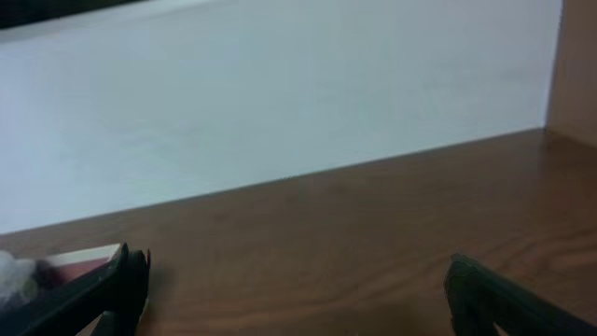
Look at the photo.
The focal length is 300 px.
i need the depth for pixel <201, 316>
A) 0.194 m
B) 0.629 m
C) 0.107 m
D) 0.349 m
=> D) 0.349 m
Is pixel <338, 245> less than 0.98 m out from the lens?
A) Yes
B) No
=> A) Yes
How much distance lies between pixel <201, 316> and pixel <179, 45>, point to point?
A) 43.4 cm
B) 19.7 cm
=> A) 43.4 cm
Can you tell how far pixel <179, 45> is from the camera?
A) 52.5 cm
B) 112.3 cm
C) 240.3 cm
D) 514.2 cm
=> A) 52.5 cm
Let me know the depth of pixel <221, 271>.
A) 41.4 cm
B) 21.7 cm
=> A) 41.4 cm
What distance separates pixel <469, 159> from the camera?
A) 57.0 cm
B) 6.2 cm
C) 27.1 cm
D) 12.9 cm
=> A) 57.0 cm
